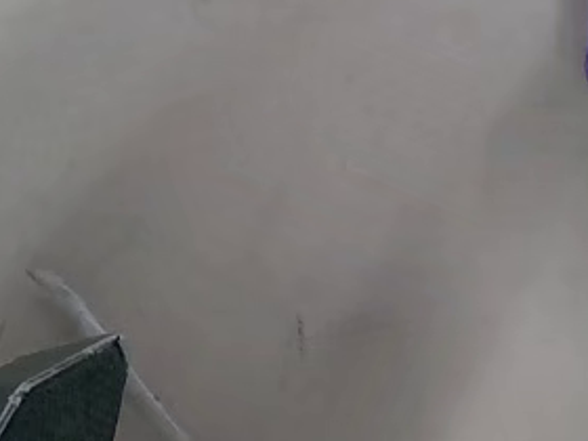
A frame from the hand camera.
Tell me the distance from the camera to point (406, 28). I need it in meters. -> Around 0.218 m.
Tell me the distance from the camera to point (225, 70). I need it in meters. -> Around 0.210 m.
Tell me the distance from the camera to point (288, 47). I need it in meters. -> Around 0.215 m.
Tell me the distance from the camera to point (274, 221). I need it in meters. -> Around 0.183 m.
